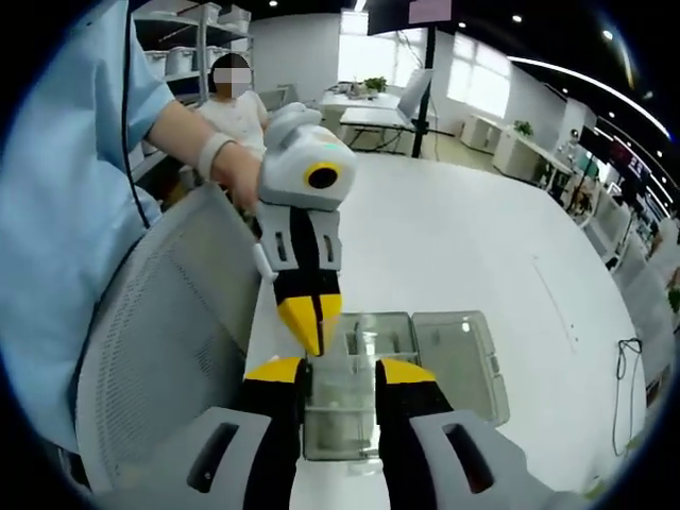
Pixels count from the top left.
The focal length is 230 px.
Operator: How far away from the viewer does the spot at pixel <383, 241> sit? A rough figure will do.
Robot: 40 cm
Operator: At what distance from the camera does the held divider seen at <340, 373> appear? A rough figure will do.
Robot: 24 cm
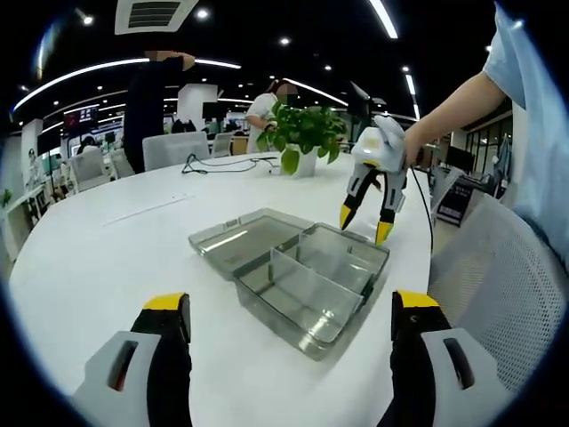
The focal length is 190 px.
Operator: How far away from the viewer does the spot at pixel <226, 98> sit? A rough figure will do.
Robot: 472 cm
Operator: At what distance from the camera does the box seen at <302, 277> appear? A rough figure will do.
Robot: 18 cm
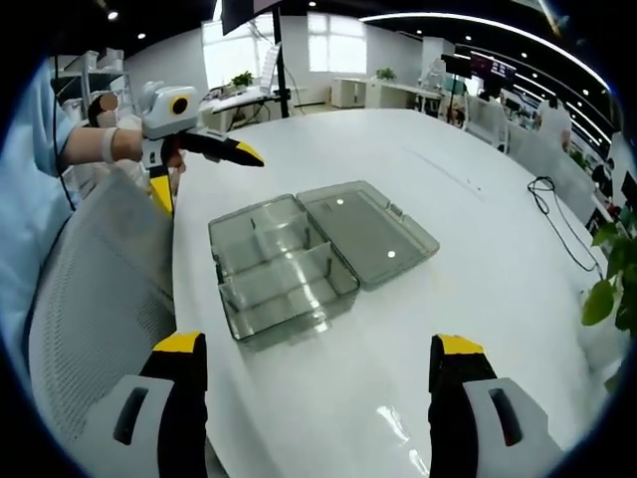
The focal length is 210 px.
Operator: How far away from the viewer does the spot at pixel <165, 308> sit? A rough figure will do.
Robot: 24 cm
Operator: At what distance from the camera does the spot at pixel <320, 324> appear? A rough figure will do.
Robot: 20 cm
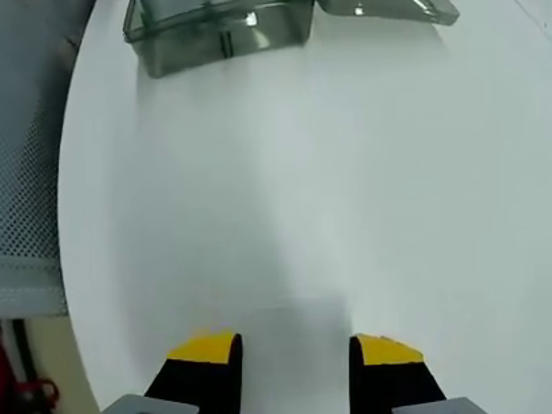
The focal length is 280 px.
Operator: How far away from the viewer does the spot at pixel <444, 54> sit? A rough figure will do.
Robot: 17 cm
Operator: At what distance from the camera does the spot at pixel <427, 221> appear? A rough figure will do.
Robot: 14 cm
